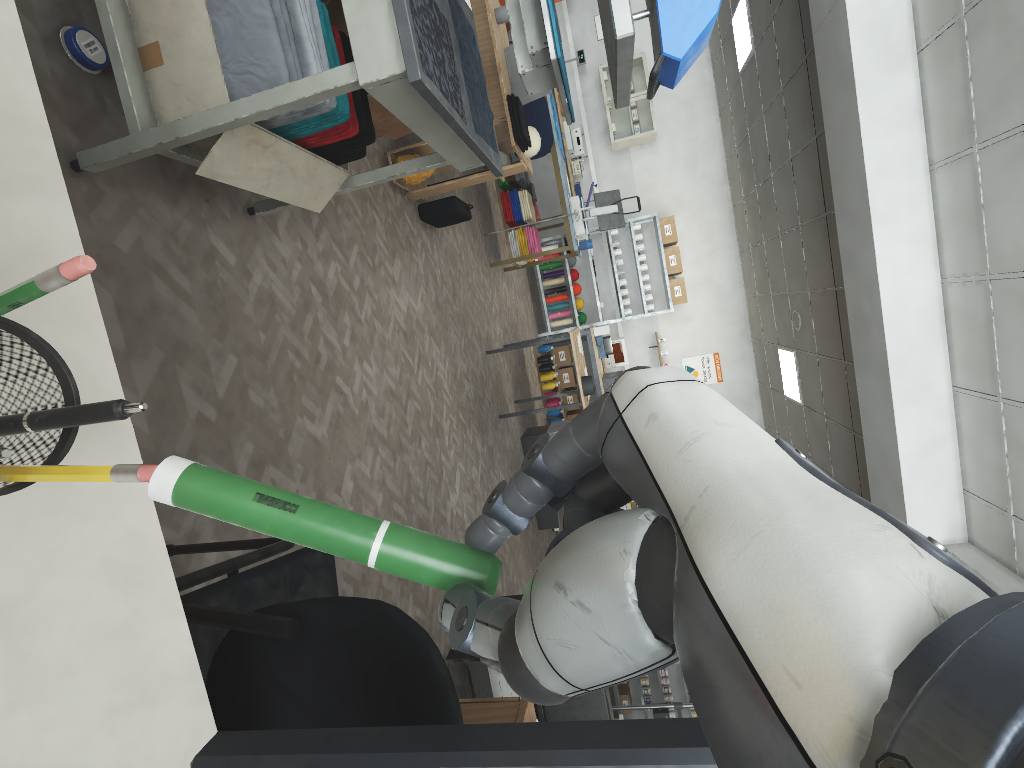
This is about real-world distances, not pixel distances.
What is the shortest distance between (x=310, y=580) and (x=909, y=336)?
130.08 inches

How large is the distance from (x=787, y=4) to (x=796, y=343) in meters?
2.980

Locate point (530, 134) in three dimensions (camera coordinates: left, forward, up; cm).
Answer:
(-10.7, 304.0, 144.4)

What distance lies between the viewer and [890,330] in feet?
9.663

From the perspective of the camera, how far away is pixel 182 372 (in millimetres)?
1372

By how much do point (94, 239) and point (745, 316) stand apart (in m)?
7.336

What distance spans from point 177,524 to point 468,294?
3.148 metres

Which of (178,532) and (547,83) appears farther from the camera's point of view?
(547,83)

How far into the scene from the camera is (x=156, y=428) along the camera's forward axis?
127.0 cm

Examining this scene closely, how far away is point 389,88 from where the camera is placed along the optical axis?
1.024 meters

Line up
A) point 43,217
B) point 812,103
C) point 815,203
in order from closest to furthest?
point 43,217
point 812,103
point 815,203

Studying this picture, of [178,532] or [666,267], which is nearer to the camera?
[178,532]

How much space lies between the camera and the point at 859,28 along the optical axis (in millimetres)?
2770

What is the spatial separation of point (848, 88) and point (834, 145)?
0.349 meters

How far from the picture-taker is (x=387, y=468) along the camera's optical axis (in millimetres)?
2382

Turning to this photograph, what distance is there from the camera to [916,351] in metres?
2.936

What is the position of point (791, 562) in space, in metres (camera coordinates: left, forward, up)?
(-0.038, 0.072, -0.025)

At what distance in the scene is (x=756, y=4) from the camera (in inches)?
192.90

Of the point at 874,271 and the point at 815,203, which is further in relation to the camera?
the point at 815,203

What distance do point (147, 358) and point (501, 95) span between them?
7.500ft

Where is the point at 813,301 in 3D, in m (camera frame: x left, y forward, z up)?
(-2.734, 4.765, 0.748)

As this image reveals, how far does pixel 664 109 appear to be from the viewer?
23.079 feet

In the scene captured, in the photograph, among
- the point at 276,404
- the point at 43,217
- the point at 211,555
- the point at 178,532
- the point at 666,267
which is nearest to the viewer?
the point at 43,217
